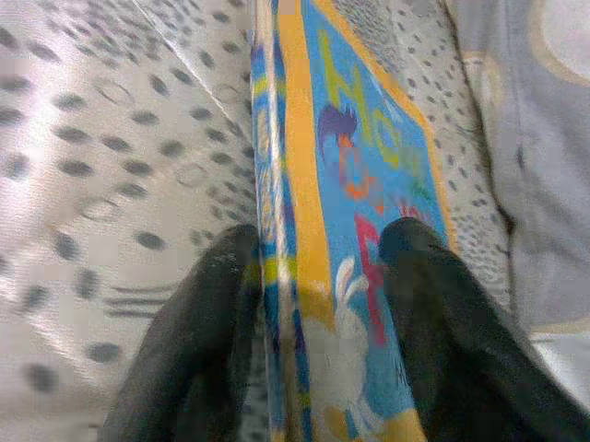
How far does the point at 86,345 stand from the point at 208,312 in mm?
52

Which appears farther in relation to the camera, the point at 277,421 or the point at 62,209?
the point at 62,209

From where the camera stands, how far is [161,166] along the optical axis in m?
0.122

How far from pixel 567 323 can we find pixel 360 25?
227 mm

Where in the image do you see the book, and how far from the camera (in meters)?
(341, 230), 0.119 meters

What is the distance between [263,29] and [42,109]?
0.077m

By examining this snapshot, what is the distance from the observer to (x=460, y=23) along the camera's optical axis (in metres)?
0.297

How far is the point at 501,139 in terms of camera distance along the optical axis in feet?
0.900

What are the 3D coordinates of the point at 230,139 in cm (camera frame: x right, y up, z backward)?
(-2.5, 3.0, -13.6)

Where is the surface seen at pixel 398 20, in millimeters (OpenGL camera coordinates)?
(67, 135, -249)

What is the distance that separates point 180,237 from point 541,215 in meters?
0.257

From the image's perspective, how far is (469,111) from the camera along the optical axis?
271 millimetres

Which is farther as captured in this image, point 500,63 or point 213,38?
point 500,63

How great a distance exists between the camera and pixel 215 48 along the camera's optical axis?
0.148 m

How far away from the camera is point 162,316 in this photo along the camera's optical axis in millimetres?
73

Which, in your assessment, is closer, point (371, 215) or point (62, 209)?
point (62, 209)

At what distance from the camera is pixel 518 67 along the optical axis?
28.3 centimetres

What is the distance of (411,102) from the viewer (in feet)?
0.783
